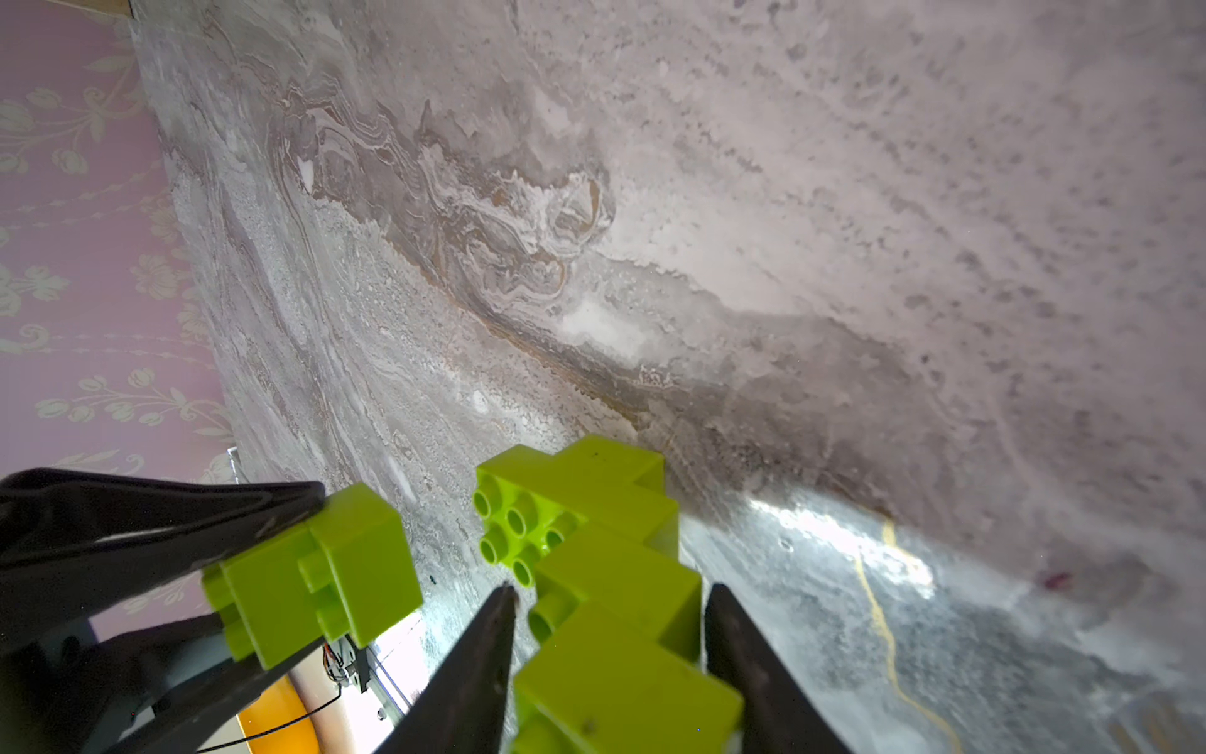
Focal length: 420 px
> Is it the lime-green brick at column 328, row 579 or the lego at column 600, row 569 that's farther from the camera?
The lime-green brick.
